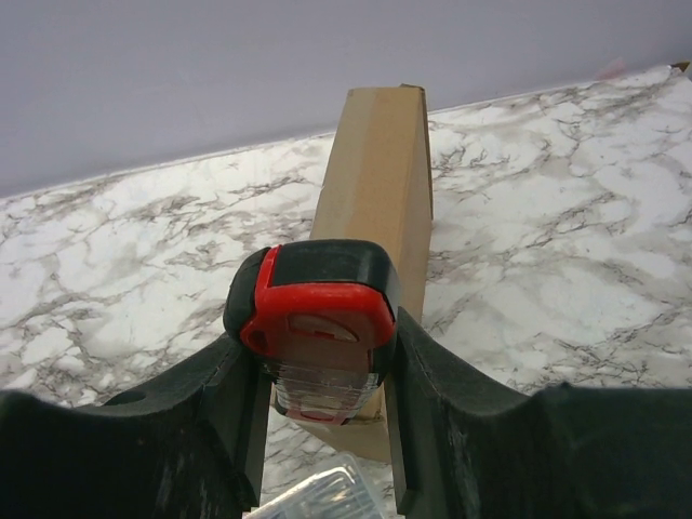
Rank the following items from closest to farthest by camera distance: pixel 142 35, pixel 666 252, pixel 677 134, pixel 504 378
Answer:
pixel 504 378, pixel 666 252, pixel 142 35, pixel 677 134

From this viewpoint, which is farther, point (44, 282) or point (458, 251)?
point (44, 282)

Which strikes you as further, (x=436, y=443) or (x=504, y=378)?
(x=504, y=378)

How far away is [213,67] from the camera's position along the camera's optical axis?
0.508 metres

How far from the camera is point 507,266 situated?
45.0 cm

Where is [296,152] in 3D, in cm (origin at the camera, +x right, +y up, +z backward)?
(-7.2, 15.1, -58.2)

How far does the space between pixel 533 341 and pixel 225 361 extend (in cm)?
37.7

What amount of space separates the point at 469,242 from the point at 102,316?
43.0 cm

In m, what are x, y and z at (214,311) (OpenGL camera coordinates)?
(-0.150, -0.055, -0.470)

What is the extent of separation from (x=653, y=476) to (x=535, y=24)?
1.989 feet

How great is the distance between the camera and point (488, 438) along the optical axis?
0.046 m

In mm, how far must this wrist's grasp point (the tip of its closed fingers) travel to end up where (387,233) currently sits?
133

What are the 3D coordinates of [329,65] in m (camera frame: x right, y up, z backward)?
(-0.025, 0.246, -0.526)

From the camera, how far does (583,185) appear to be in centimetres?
49.1

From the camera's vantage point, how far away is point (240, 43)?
19.18 inches

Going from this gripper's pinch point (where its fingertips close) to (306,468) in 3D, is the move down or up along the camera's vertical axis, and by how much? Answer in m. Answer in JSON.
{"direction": "down", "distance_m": 0.164}

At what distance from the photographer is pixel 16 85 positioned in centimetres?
49.4

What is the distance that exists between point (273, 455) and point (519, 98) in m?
0.539

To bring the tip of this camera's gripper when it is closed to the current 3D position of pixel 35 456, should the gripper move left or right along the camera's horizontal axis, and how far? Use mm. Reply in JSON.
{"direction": "left", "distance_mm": 25}

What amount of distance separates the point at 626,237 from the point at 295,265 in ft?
1.553

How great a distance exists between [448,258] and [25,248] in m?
0.551

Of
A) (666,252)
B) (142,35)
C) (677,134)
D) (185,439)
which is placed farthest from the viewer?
(677,134)

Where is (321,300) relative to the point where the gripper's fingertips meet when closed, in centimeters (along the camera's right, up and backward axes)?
(0.0, 1.2, 6.2)

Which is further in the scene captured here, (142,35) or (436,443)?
(142,35)

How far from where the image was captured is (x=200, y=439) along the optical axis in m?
0.075

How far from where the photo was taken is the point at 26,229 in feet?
1.899

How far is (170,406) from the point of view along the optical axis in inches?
2.65
